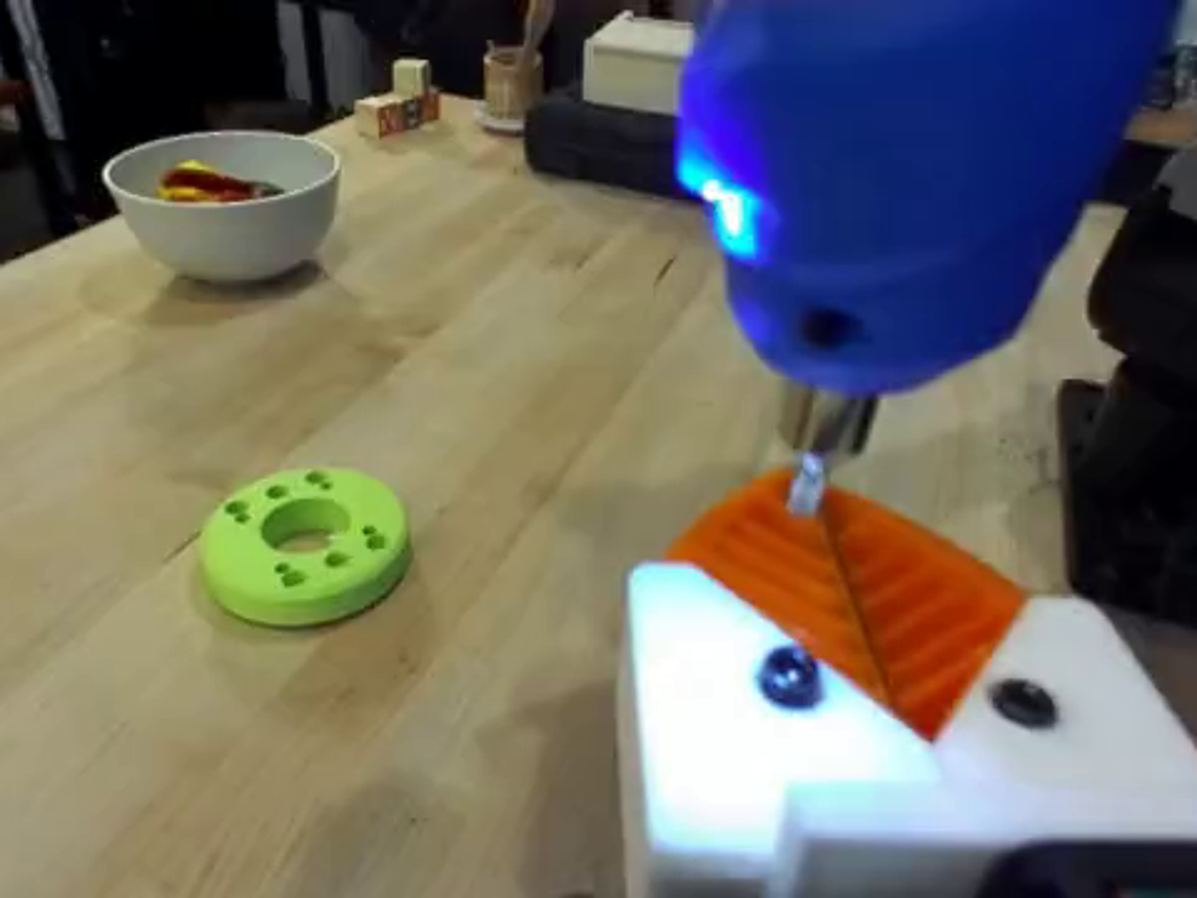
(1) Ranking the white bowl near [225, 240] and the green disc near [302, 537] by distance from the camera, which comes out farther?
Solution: white bowl
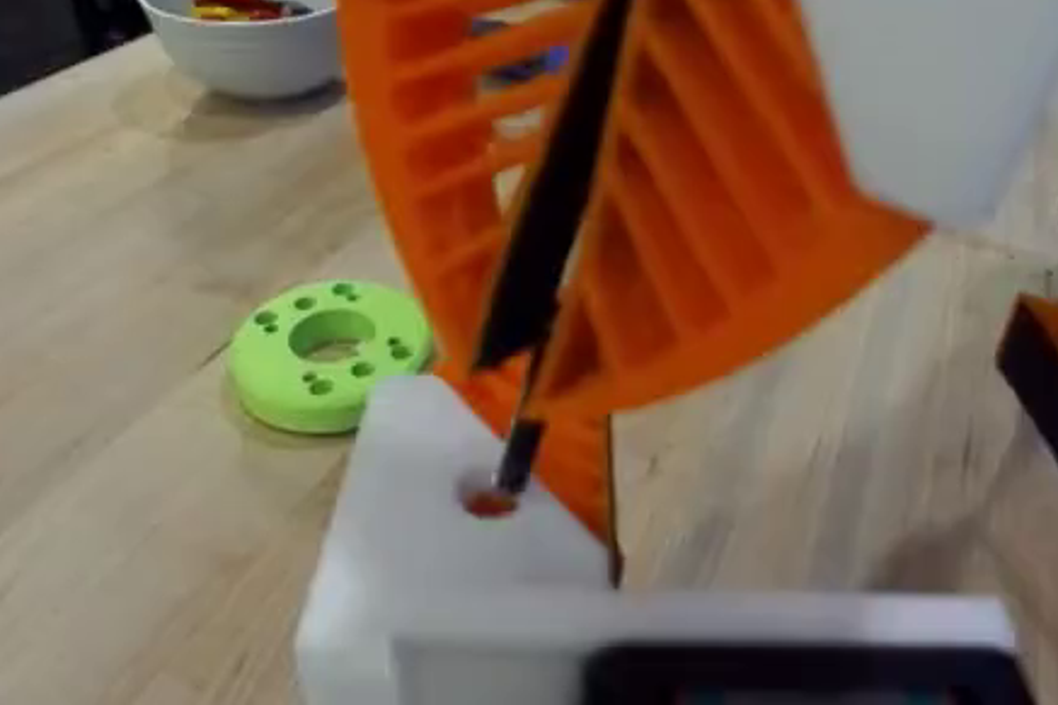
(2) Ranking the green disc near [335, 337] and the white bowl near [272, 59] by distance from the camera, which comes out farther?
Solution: white bowl
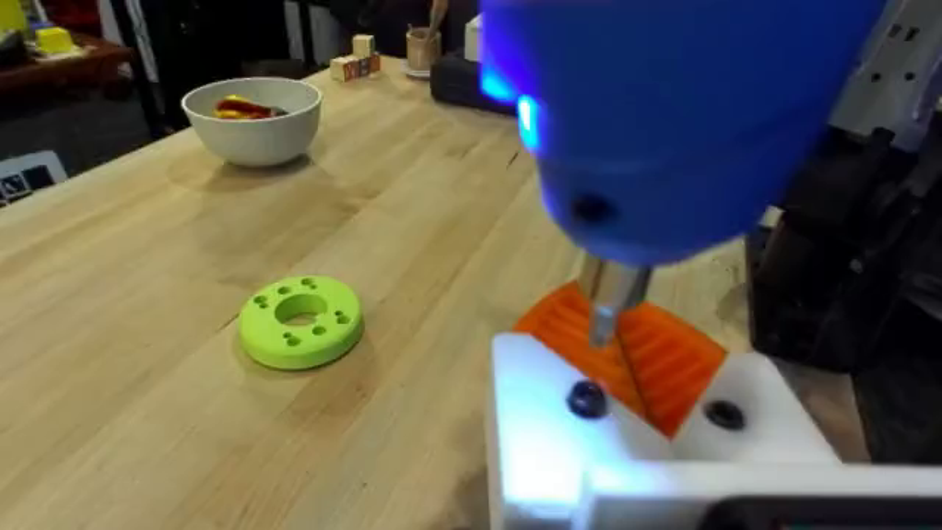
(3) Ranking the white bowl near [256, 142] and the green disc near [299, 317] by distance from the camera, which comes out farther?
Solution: white bowl
